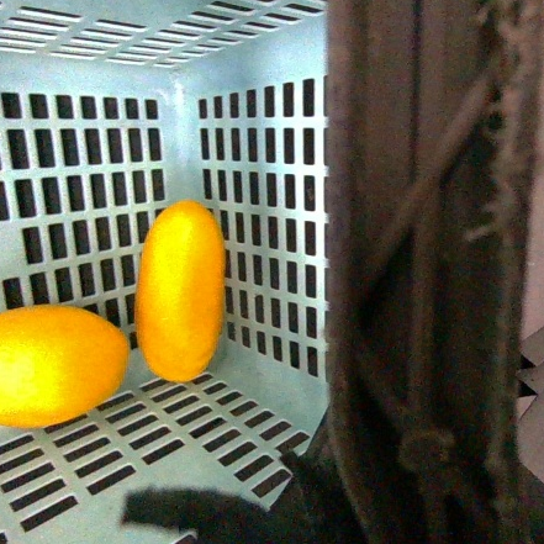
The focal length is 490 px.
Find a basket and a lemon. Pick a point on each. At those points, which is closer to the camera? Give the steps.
Basket: pixel (125, 84), depth ≈ 29.7 cm
Lemon: pixel (37, 365), depth ≈ 24.5 cm
Comparison: 24.5 < 29.7
Closer to the camera: lemon
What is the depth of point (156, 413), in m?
0.297
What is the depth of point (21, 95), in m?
0.259
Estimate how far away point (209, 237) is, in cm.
31.1
